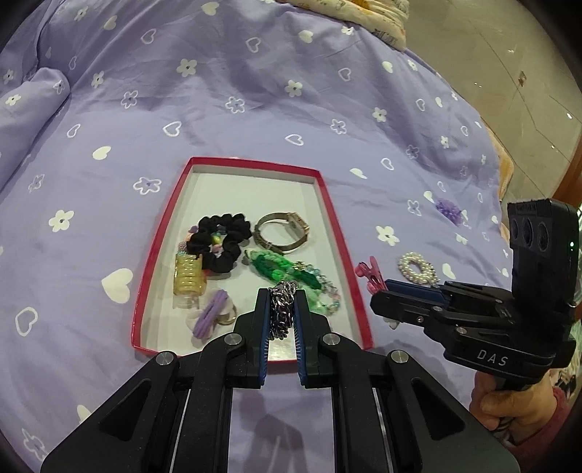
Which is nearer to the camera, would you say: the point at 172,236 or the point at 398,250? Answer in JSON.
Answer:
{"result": "point at 172,236"}
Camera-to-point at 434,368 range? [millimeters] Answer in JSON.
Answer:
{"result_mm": 185}
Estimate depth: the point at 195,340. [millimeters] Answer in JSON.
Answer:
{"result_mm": 177}
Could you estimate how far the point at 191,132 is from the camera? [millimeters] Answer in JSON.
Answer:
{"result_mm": 353}
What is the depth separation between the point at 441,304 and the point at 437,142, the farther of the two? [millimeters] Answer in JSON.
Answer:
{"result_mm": 385}
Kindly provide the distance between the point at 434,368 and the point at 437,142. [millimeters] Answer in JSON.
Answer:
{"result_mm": 615}
